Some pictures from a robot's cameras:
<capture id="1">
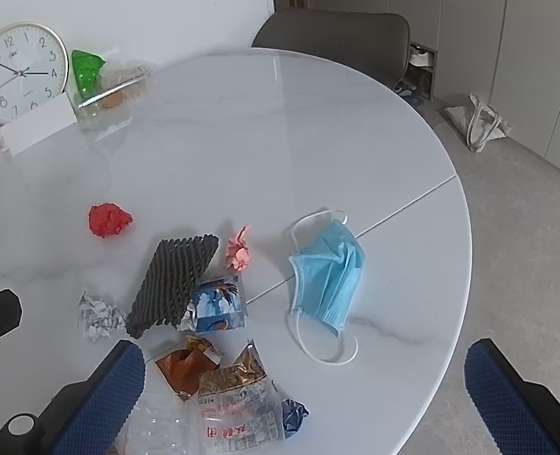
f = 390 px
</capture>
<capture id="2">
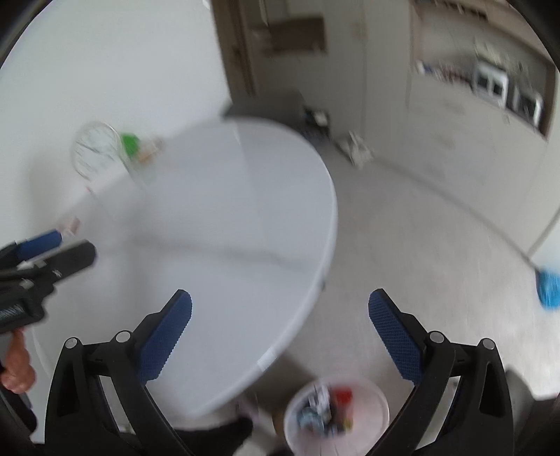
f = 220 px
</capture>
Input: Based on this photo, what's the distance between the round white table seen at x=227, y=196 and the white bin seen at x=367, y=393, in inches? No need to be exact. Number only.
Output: 25
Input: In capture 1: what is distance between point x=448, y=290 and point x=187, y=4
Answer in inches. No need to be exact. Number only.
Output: 38
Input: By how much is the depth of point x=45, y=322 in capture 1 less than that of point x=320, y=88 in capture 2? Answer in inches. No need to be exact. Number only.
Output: 53
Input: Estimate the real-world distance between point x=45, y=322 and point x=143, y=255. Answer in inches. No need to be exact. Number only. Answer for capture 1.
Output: 7
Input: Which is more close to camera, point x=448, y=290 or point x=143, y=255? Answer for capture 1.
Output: point x=448, y=290
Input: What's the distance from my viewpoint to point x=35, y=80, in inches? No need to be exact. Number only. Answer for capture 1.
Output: 30
